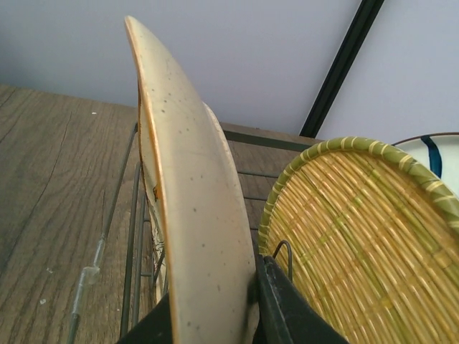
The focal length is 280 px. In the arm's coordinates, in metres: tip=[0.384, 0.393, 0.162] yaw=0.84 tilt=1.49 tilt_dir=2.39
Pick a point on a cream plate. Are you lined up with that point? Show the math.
Cream plate: at (187, 160)
Spot straight below the gripper: (232, 272)
Error right in the image ~ -0.024 m
Error up in the image ~ -0.003 m
Image right, in the arm's axes = (cos(yaw), sin(yaw)) = (cos(0.84), sin(0.84)) = (0.667, 0.745)
Image up, in the arm's axes = (-sin(yaw), cos(yaw)) = (-0.745, 0.667)
Move = error right * image right + error up * image up = -0.024 * (0.667, 0.745) + (-0.003) * (-0.745, 0.667) = (-0.014, -0.020) m
New position = tip + move = (0.384, 0.393) + (-0.014, -0.020) = (0.370, 0.373) m
Distance to move = sqrt((-0.014)**2 + (-0.020)**2) = 0.024 m
Lined up (within 0.02 m)? 0.024 >= 0.02, so no
